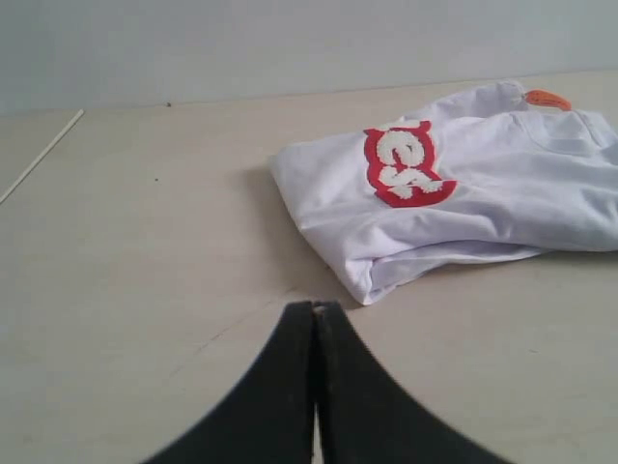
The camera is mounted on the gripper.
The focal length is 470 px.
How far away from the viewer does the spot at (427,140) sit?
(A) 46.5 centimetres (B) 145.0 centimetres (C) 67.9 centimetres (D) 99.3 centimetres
A
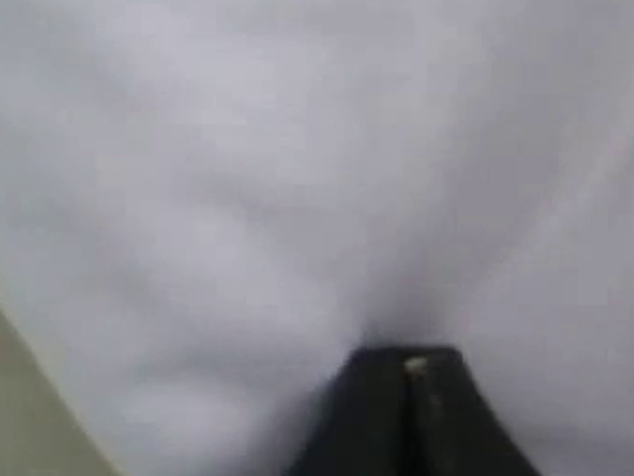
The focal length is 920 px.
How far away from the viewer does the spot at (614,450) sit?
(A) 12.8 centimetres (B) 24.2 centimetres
A
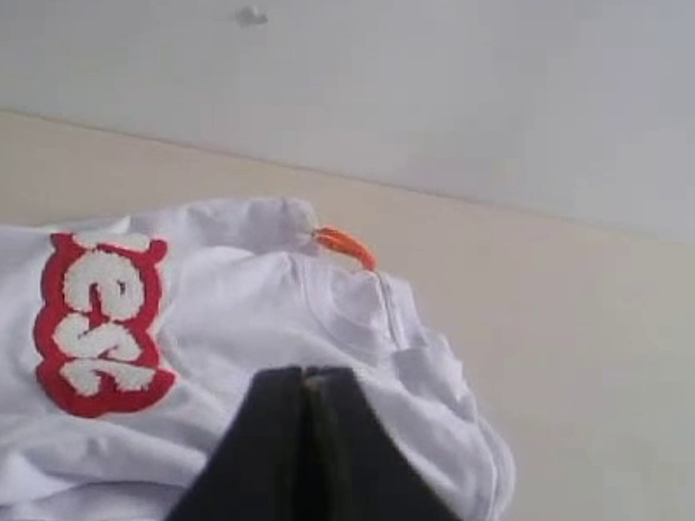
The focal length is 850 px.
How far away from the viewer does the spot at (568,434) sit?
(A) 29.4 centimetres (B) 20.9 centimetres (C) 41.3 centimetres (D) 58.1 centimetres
D
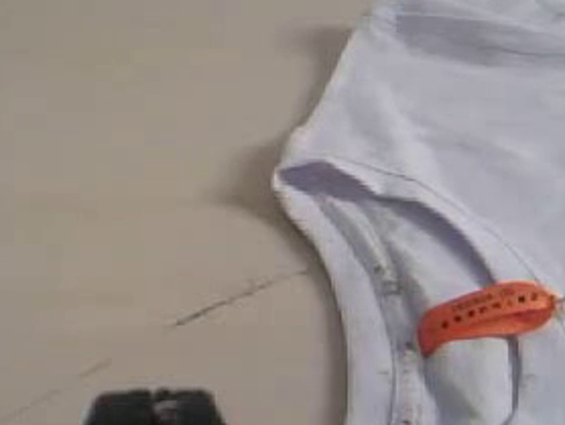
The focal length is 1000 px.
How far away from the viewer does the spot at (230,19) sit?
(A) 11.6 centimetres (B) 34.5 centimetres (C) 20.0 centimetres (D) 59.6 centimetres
D
